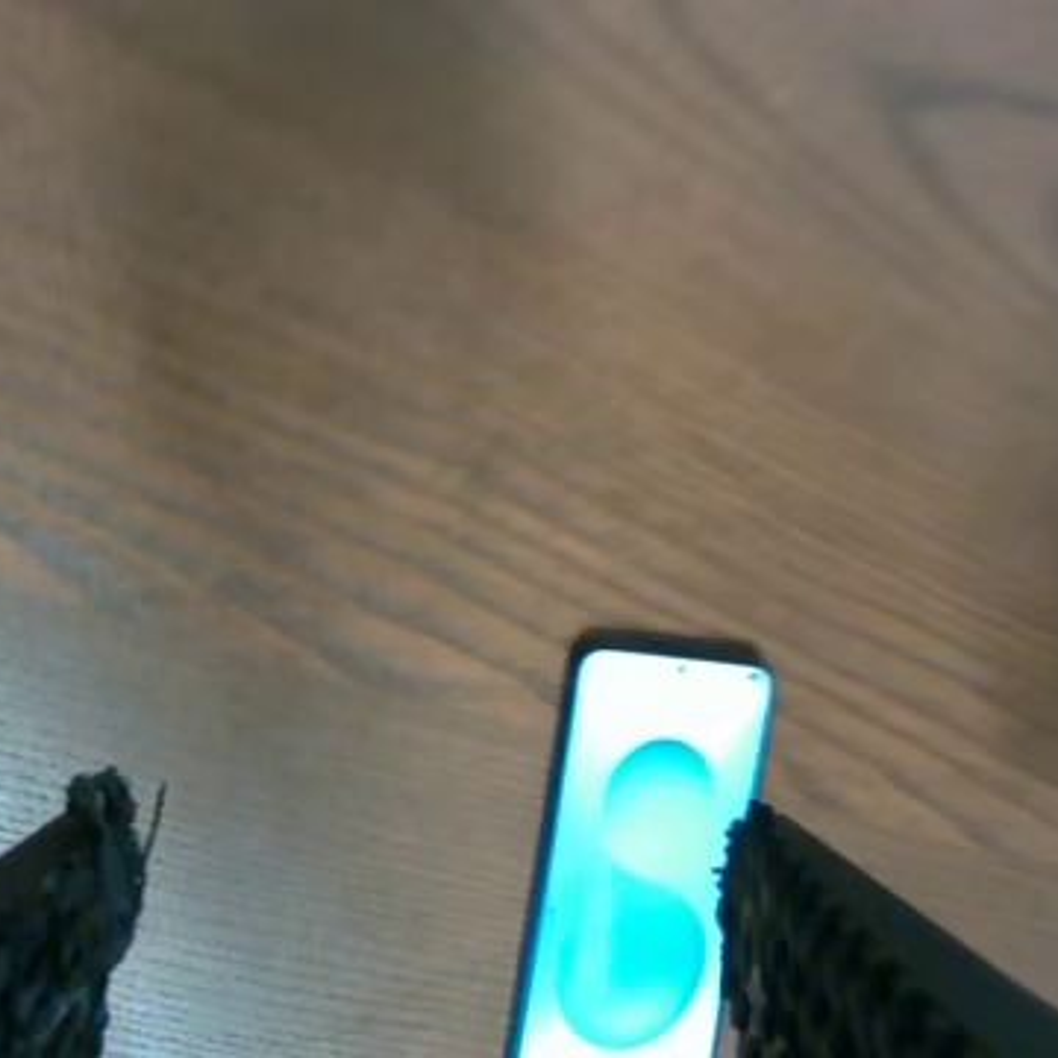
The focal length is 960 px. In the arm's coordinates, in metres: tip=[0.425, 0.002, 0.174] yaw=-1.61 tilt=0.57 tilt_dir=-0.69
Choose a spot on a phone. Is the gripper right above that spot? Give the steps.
Phone: pixel (662, 745)
Going straight down, the gripper lands at: (190, 644)
Error right in the image ≈ 0.147 m
Error up in the image ≈ -0.036 m
Image right, in the arm's axes = (cos(yaw), sin(yaw)) = (cos(-1.61), sin(-1.61)) = (-0.039, -0.999)
Image up, in the arm's axes = (-sin(yaw), cos(yaw)) = (0.999, -0.039)
Move = error right × image right + error up × image up = 0.147 × (-0.039, -0.999) + (-0.036) × (0.999, -0.039) = (-0.042, -0.145) m
New position = tip + move = (0.425, 0.002) + (-0.042, -0.145) = (0.383, -0.143) m
Length of the move = √((-0.042)² + (-0.145)²) = 0.151 m
Lined up (within 0.02 m)? 0.151 ≥ 0.02, so no
